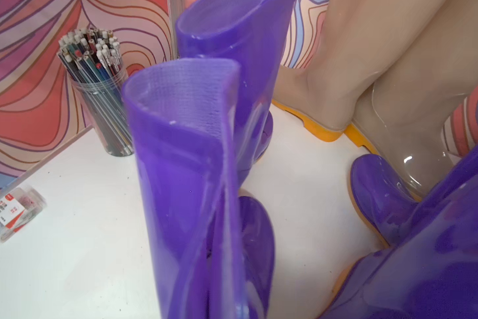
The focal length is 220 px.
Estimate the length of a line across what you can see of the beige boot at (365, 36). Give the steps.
Physical span ~ 13.5 cm
Edge pixels: (328, 7), (395, 60)
Span in pixels = sqrt((395 - 328)**2 + (60 - 7)**2) = 85 px
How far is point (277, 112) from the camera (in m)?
0.514
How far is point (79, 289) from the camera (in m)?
0.302
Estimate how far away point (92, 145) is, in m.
0.451
